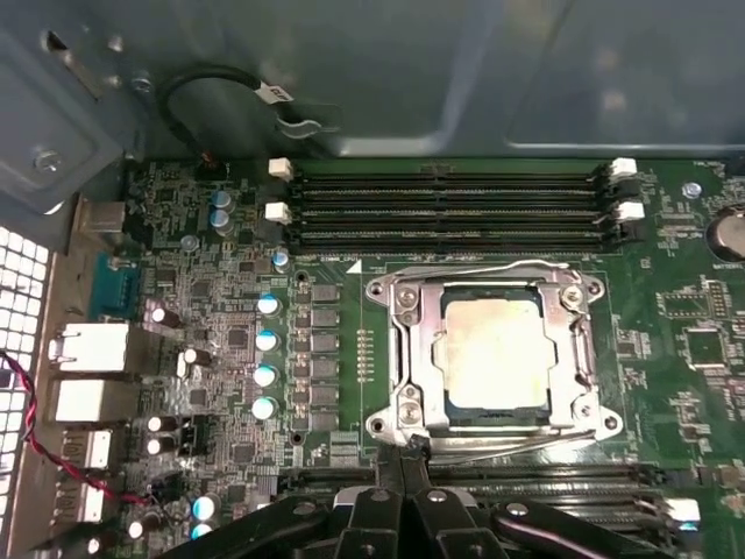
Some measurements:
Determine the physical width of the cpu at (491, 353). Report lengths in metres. To fit around the cpu at (491, 353), the fingers should spread 0.046 m.
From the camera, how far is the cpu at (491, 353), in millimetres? Looking through the camera, the cpu at (491, 353) is about 185 mm away.
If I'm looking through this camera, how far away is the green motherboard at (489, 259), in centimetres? From the lens, the green motherboard at (489, 259) is about 20.2 cm away.
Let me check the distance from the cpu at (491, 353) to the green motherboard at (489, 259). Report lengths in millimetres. The estimated distance from the green motherboard at (489, 259) to the cpu at (491, 353) is 43 mm.
